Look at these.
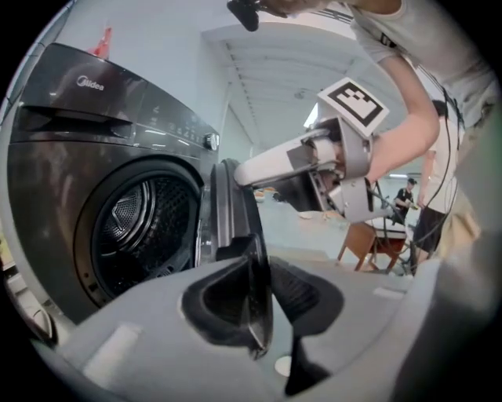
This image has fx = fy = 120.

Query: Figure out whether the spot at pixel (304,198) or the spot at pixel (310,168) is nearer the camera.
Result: the spot at pixel (310,168)
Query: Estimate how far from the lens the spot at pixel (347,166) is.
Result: 9.3 cm
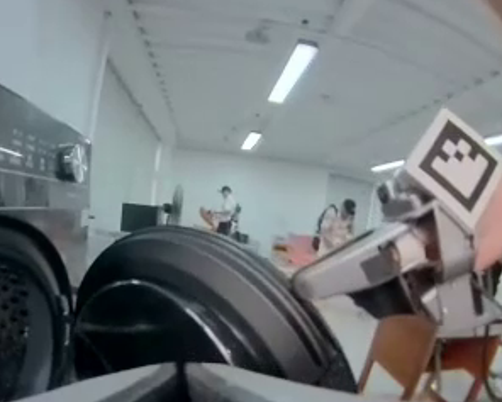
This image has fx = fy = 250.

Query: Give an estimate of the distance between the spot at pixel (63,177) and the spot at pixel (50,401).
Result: 35.6 cm
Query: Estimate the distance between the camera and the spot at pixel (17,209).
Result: 21.6 cm
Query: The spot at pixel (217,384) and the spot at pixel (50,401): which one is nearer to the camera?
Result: the spot at pixel (50,401)
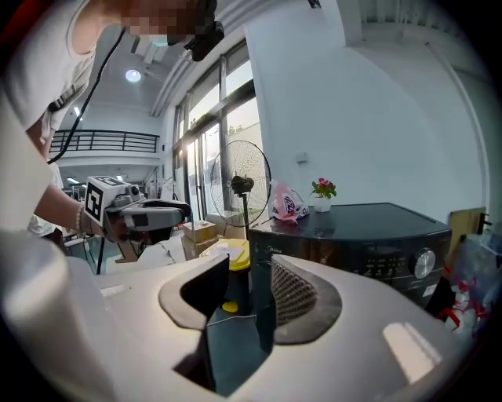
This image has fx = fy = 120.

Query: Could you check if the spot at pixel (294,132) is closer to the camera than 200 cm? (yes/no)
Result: yes
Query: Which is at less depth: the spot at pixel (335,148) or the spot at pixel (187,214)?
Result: the spot at pixel (187,214)
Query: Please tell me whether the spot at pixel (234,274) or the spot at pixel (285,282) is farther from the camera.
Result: the spot at pixel (234,274)
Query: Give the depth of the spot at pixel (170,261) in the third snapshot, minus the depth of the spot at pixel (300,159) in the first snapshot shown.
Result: 138.0 cm
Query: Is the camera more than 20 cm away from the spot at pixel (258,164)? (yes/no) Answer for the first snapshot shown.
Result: no
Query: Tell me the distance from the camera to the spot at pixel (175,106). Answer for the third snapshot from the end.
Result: 22.2 cm
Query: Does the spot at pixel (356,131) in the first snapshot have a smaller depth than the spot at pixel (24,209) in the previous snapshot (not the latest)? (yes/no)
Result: yes
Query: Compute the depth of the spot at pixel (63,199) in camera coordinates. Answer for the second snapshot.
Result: 31.7 cm
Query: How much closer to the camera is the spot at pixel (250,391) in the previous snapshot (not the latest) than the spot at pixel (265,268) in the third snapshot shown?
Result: 27.8 cm
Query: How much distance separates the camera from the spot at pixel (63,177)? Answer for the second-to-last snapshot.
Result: 31.3 cm
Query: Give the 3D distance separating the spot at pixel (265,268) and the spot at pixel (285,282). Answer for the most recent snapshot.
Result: 33.0 cm
